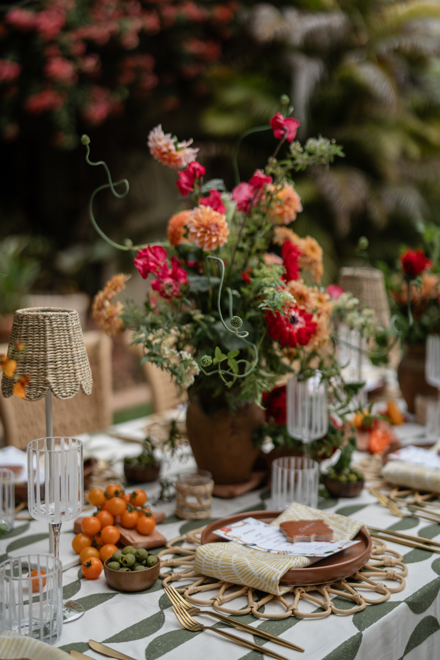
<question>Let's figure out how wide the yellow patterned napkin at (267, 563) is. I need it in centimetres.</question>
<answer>12.0</answer>
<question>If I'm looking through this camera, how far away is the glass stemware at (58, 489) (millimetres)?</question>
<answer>1296</answer>
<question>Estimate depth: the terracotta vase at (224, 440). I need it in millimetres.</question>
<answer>1664</answer>
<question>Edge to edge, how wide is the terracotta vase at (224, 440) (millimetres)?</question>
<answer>168</answer>
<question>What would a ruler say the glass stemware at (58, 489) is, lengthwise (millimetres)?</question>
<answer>243</answer>
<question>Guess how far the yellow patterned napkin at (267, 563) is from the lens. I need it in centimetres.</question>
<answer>133.3</answer>
